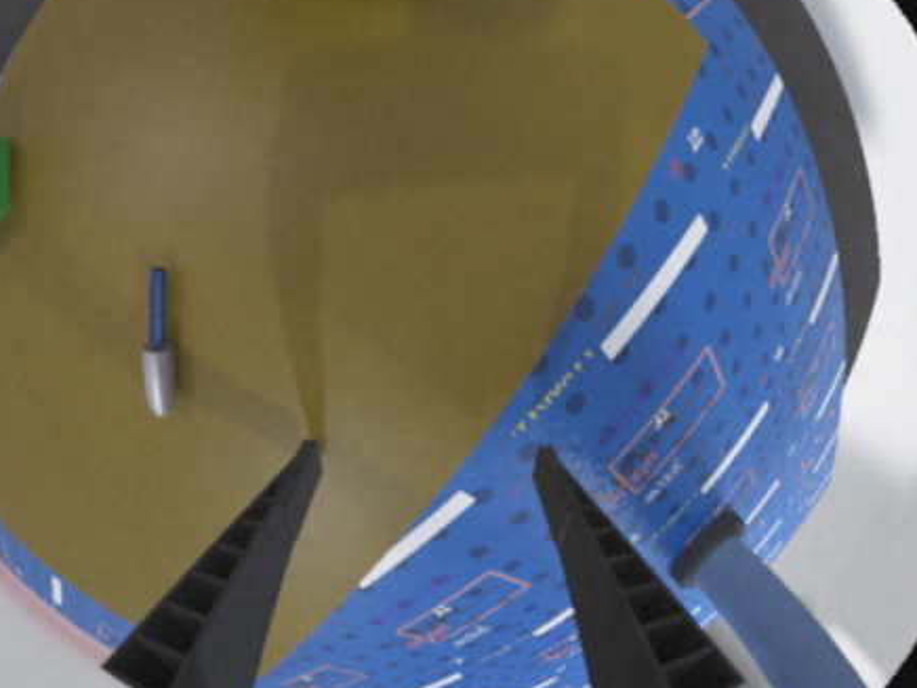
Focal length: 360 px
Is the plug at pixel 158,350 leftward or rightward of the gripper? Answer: Left.
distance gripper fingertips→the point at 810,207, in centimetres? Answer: Approximately 33.6 cm.
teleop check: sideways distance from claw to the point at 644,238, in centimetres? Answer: Right by 9.5 cm.
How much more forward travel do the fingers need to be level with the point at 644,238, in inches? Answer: Approximately 1.3 in.
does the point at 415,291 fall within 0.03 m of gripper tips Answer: No.
